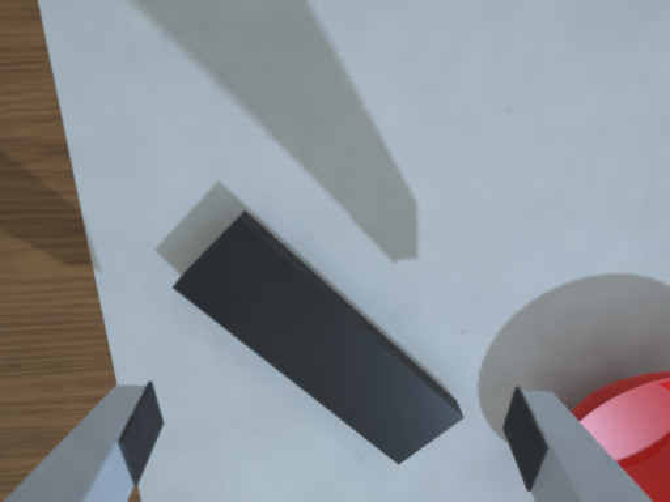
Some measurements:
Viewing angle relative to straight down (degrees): 21°
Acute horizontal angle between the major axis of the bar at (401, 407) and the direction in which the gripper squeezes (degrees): 45°
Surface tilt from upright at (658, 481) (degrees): 47°
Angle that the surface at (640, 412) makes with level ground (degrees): 0°
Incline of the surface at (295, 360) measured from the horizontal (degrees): 0°
